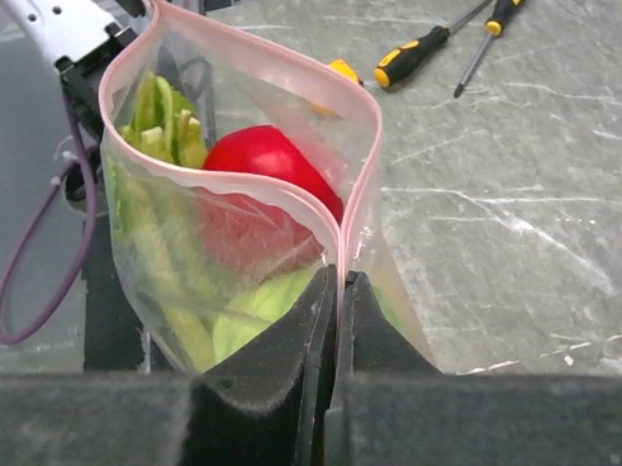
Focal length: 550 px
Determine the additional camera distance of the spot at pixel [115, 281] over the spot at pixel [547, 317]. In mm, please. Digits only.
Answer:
81
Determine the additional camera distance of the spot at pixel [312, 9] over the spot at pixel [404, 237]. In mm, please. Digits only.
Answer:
173
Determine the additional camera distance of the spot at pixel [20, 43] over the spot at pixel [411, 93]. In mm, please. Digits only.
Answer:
144
